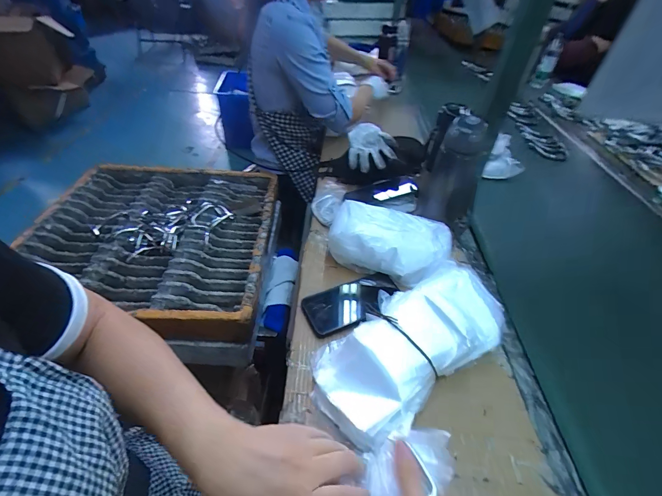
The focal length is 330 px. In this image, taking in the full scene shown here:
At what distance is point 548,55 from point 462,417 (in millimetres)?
1693

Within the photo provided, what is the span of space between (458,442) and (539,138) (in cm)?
108.2

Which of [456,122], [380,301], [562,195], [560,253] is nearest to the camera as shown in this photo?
[380,301]

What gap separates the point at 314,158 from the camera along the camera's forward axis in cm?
106.2

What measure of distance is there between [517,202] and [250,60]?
96.2 cm

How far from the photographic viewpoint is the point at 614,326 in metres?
1.224

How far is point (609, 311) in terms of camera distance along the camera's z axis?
1226 mm

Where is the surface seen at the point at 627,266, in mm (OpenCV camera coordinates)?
(1031, 64, 1143)

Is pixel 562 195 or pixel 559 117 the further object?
pixel 559 117

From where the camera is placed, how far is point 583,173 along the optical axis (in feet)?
3.256

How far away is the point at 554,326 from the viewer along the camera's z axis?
1354 mm

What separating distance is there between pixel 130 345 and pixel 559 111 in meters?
1.599

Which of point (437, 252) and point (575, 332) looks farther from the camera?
point (575, 332)

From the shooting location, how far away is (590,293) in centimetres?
124.8

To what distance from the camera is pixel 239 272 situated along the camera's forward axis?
0.757 metres

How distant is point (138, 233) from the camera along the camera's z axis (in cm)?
78.7

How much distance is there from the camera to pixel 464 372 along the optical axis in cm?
47.1

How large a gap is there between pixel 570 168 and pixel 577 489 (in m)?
0.926

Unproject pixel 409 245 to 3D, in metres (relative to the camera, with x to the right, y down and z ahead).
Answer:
(0.137, -0.004, 0.575)

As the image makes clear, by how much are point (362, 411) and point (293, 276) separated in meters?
0.607

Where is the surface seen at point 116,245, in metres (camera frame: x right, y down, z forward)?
(-0.493, -0.005, 0.756)

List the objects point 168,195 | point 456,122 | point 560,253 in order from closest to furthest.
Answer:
point 456,122
point 168,195
point 560,253

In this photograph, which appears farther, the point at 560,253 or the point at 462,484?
the point at 560,253
